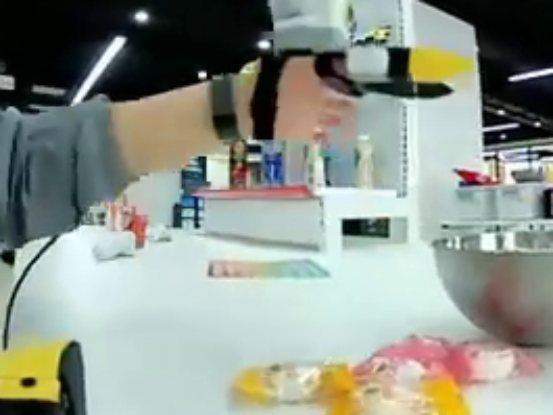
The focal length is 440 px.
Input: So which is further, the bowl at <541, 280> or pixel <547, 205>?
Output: pixel <547, 205>
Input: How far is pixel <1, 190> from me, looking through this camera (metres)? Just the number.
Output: 0.33
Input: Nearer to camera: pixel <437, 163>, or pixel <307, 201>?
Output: pixel <307, 201>
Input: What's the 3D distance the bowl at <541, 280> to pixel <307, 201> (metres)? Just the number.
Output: 0.92
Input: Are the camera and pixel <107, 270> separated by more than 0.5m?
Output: yes
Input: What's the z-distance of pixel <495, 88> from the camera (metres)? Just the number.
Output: 5.01
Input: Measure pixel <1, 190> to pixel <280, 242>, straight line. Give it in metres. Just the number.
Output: 1.00
